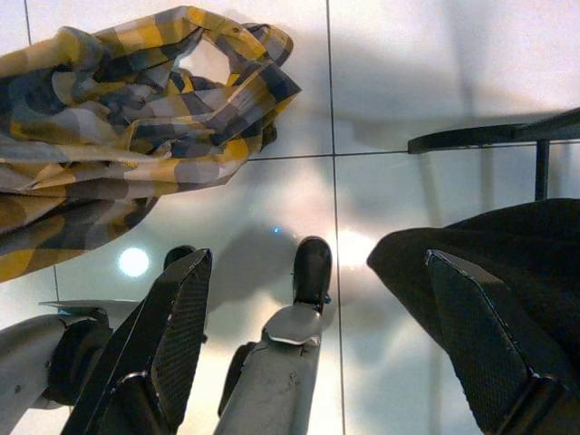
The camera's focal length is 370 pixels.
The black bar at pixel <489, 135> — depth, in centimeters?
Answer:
50.2 centimeters.
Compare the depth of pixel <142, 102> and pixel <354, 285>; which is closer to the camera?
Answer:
Pixel <142, 102>.
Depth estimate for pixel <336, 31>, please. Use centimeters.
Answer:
62.7 centimeters.
